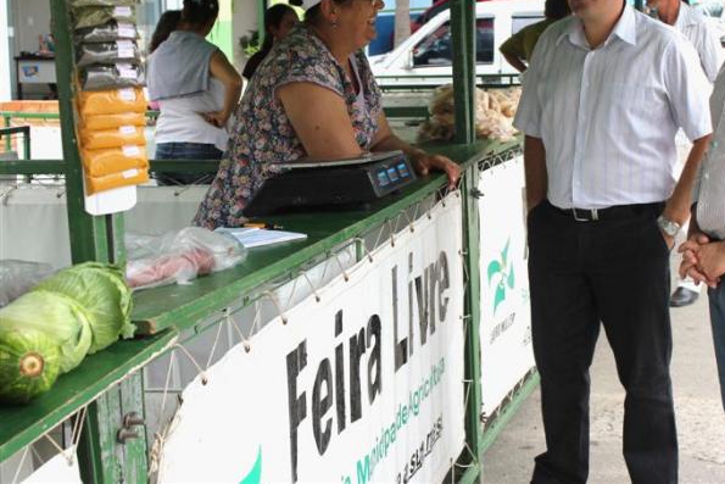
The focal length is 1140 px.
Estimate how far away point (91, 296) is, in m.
1.962
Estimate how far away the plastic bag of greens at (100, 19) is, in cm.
200.4
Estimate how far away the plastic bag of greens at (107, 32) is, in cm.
202.0
